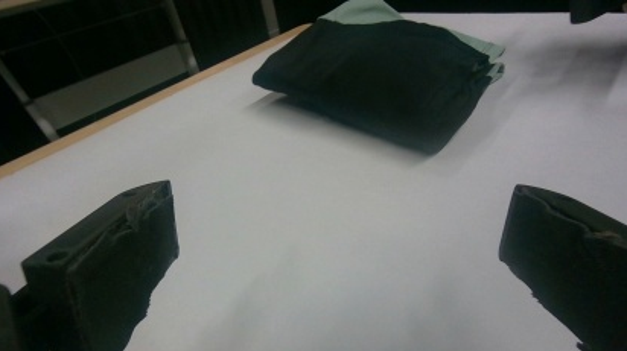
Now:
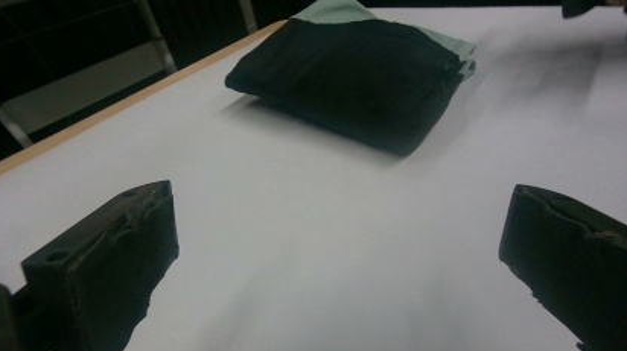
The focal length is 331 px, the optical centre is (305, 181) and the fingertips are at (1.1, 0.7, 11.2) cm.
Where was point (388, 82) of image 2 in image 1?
[416, 80]
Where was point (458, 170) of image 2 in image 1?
[485, 170]
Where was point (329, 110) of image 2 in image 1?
[355, 107]
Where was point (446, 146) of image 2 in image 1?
[473, 146]
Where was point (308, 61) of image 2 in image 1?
[336, 59]
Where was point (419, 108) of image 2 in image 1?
[447, 107]
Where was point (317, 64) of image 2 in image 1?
[345, 62]
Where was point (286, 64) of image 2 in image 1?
[314, 62]
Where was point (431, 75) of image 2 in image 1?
[460, 74]
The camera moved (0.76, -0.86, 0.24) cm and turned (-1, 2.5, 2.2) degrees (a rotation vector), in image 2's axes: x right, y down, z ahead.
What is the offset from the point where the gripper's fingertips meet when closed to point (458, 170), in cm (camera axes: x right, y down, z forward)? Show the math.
In image 1: (485, 170)
Lens distortion: small
Without the rotation = (485, 170) rotated by (1, -2.5, -2.2) degrees = (466, 158)
Shift in y = 158 − 170 = -12 px
Pixels from centre = 158 − 181 = -23 px
Depth = (focal length × move down − pixels from centre × move ahead) ÷ shift = (331 × (-0.86) − (-23) × 0.24) ÷ (-12) = (-284.66 − (-5.52)) ÷ (-12) = -279.14 ÷ (-12) = 23.3 cm
Right of the camera = (x − centre x) × depth ÷ focal length = (458 − 305) × 23.3 ÷ 331 = 10.8 cm
Down from the camera = (y − centre y) × depth ÷ focal length = (170 − 181) × 23.3 ÷ 331 = -0.8 cm
Offset = (right, down, depth) − fingertips = (10.8, -0.8, 23.3) − (1.1, 0.7, 11.2) = (9.7, -1.5, 12.1) cm
Would the fingertips close on that exact spot? no
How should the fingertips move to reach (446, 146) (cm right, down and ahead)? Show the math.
In image 1: (473, 146)
Lens distortion: small
Without the rotation = (473, 146) rotated by (1, -2.5, -2.2) degrees = (454, 135)
Shift in y = 135 − 146 = -11 px
Pixels from centre = 135 − 181 = -46 px
Depth = (focal length × move down − pixels from centre × move ahead) ÷ shift = (331 × (-0.86) − (-46) × 0.24) ÷ (-11) = (-284.66 − (-11.04)) ÷ (-11) = -273.62 ÷ (-11) = 24.9 cm
Right of the camera = (x − centre x) × depth ÷ focal length = (446 − 305) × 24.9 ÷ 331 = 10.6 cm
Down from the camera = (y − centre y) × depth ÷ focal length = (146 − 181) × 24.9 ÷ 331 = -2.6 cm
Offset = (right, down, depth) − fingertips = (10.6, -2.6, 24.9) − (1.1, 0.7, 11.2) = (9.5, -3.3, 13.7) cm
Would the fingertips close on that exact spot? no
